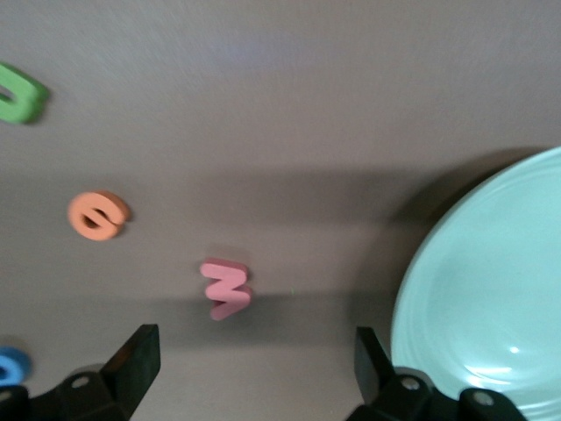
- The spot at pixel <287, 73> — depth? Use metres. Digits only.
= 0.168
- Can you tell how far the spot at pixel <148, 74> is from the camera? Use metres. Digits only.
= 0.166
- the depth at the spot at pixel <137, 345>? Use metres. Digits only.
= 0.130
- Which of the spot at pixel <539, 308> or the spot at pixel <404, 18> is the shorter distance from the camera?
= spot at pixel <404, 18>
- Pick the farther one: the spot at pixel <122, 338> or the spot at pixel <462, 85>.
= spot at pixel <122, 338>
- Q: distance between the spot at pixel <539, 308> and the spot at pixel <287, 73>? Use metres. Digits only.
= 0.203
